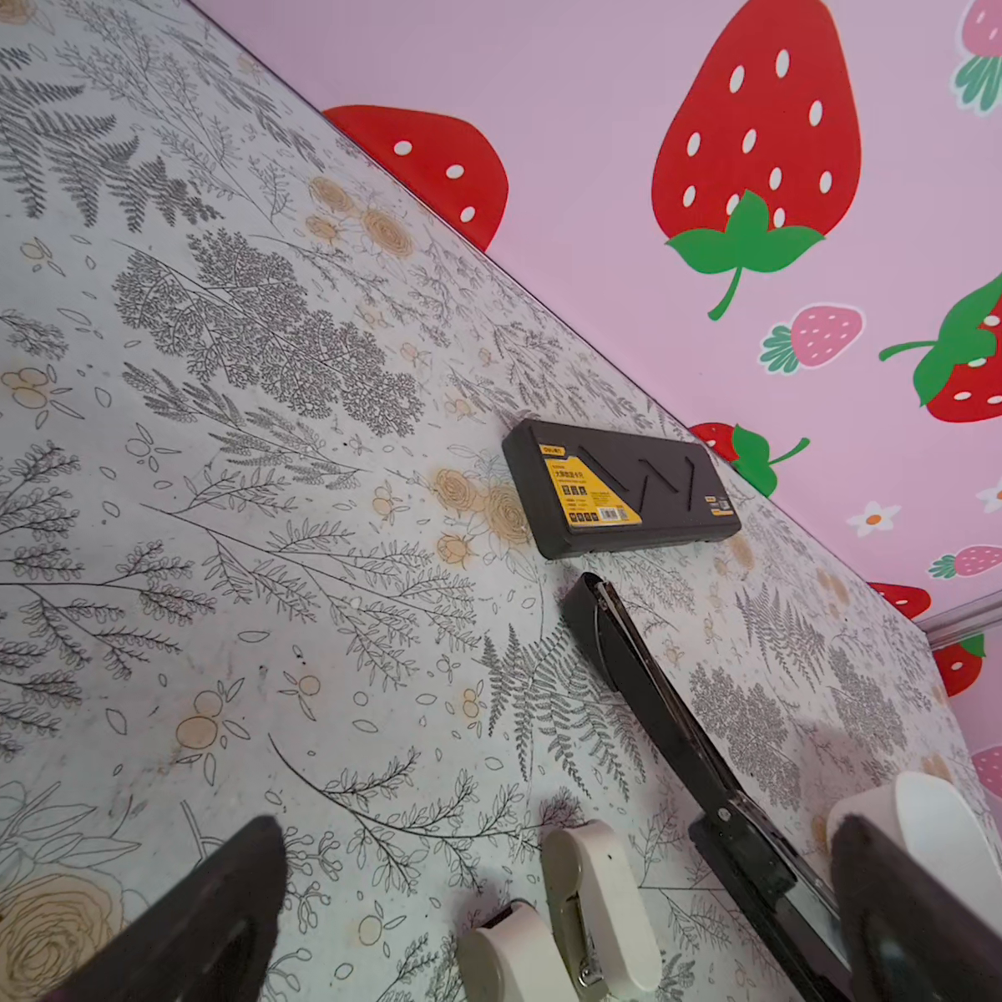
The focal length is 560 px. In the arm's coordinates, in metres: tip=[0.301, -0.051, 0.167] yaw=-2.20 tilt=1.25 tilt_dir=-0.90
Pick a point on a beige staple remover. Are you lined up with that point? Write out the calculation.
Beige staple remover: pixel (594, 895)
Where the gripper would land, going straight down: (261, 938)
Offset right in the image ≈ 0.126 m
Offset up in the image ≈ 0.017 m
Image right, in the arm's axes = (cos(yaw), sin(yaw)) = (cos(-2.20), sin(-2.20)) = (-0.589, -0.808)
Image up, in the arm's axes = (-sin(yaw), cos(yaw)) = (0.808, -0.589)
Move = offset right × image right + offset up × image up = 0.126 × (-0.589, -0.808) + 0.017 × (0.808, -0.589) = (-0.060, -0.112) m
New position = tip + move = (0.301, -0.051) + (-0.060, -0.112) = (0.241, -0.163) m
Distance to move = √((-0.060)² + (-0.112)²) = 0.127 m
Lined up (within 0.02 m)? 0.127 ≥ 0.02, so no
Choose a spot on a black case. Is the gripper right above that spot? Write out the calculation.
Black case: pixel (660, 474)
Where the gripper would land, going straight down: (261, 938)
Offset right in the image ≈ 0.212 m
Offset up in the image ≈ 0.304 m
Image right, in the arm's axes = (cos(yaw), sin(yaw)) = (cos(-2.20), sin(-2.20)) = (-0.589, -0.808)
Image up, in the arm's axes = (-sin(yaw), cos(yaw)) = (0.808, -0.589)
Move = offset right × image right + offset up × image up = 0.212 × (-0.589, -0.808) + 0.304 × (0.808, -0.589) = (0.121, -0.350) m
New position = tip + move = (0.301, -0.051) + (0.121, -0.350) = (0.422, -0.401) m
Distance to move = √(0.121² + (-0.350)²) = 0.370 m
Lined up (within 0.02 m)? 0.370 ≥ 0.02, so no
